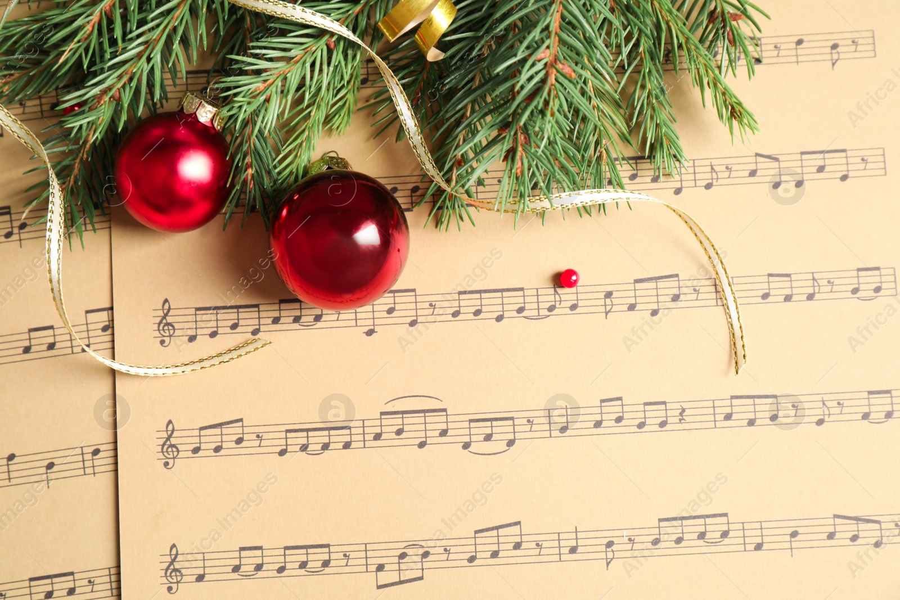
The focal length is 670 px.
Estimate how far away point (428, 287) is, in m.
0.226
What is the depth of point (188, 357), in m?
0.222
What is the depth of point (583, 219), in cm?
22.8
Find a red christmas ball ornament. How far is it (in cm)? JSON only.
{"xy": [338, 237], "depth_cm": 19.1}
